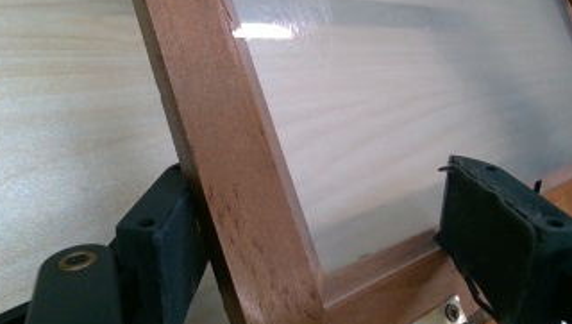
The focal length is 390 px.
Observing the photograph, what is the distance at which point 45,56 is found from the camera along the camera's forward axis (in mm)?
130

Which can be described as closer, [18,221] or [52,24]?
[18,221]

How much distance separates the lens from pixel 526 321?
0.225 feet

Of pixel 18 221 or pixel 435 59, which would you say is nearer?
pixel 18 221

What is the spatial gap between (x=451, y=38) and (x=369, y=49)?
94mm

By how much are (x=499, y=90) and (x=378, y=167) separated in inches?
6.15

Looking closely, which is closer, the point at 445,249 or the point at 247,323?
the point at 247,323

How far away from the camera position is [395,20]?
25.0 centimetres

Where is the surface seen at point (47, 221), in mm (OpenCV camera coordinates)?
(-66, 16, 108)

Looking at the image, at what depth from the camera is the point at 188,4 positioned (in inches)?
3.14

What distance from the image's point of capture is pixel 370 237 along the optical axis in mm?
158

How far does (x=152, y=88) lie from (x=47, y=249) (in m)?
0.065

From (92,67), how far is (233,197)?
0.094 m

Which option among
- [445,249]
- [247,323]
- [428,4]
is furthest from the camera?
[428,4]

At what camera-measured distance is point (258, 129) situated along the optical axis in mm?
79

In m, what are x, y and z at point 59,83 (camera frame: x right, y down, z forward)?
(-0.074, -0.026, 0.128)

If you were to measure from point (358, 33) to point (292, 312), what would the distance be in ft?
0.611

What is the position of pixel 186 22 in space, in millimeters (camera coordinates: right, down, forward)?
(-20, -28, 79)

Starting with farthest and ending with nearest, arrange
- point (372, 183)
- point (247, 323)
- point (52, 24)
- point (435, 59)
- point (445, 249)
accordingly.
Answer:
point (435, 59), point (372, 183), point (52, 24), point (445, 249), point (247, 323)

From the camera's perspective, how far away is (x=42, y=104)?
0.402 feet

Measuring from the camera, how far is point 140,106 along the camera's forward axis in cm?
13.8

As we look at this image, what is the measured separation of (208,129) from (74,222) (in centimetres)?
6.3

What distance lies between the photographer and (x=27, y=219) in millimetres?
106
